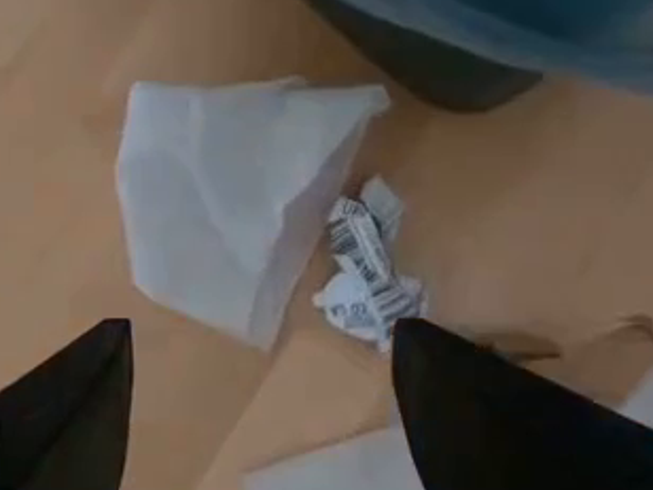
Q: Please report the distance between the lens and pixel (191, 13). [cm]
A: 29.9
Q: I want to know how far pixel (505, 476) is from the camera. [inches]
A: 3.2
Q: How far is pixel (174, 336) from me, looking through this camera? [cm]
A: 28.5
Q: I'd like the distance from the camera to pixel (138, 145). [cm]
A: 26.0
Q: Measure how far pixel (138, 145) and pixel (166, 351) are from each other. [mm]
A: 88
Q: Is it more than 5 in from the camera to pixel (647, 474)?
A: No
